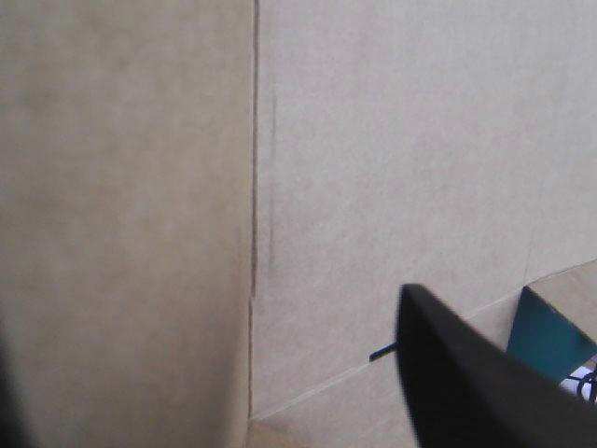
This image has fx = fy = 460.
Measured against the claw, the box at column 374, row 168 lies right.
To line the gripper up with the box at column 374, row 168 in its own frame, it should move 30 mm to the right and 21 mm up.
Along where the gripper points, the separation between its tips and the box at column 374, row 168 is 69 mm.
